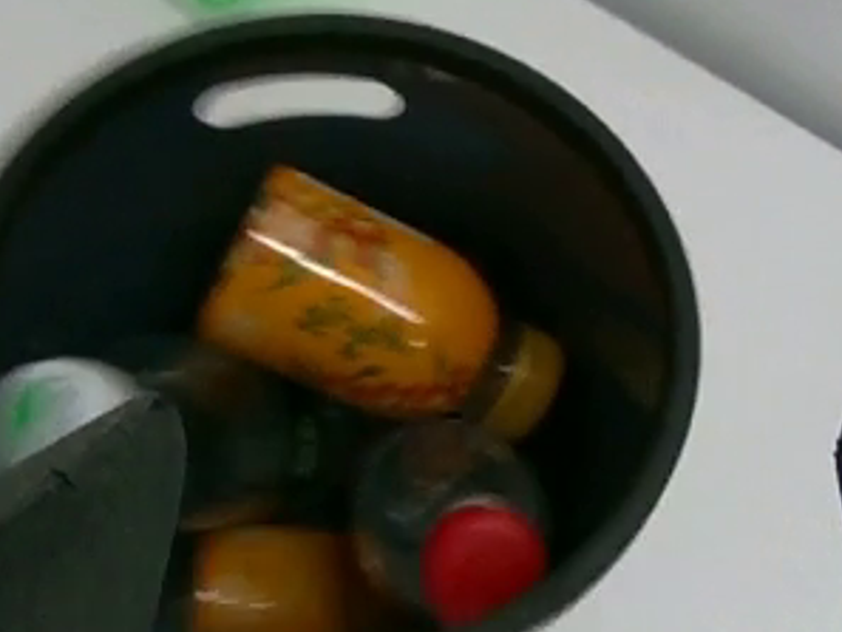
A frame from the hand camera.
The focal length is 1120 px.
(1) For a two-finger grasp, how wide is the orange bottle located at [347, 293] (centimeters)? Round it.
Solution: 6 centimeters
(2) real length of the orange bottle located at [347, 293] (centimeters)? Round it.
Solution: 12 centimeters
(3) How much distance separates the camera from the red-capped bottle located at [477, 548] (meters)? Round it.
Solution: 0.30 meters
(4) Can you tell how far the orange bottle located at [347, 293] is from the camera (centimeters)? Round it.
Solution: 36 centimeters
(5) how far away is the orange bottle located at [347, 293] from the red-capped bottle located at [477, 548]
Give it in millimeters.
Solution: 97 millimeters
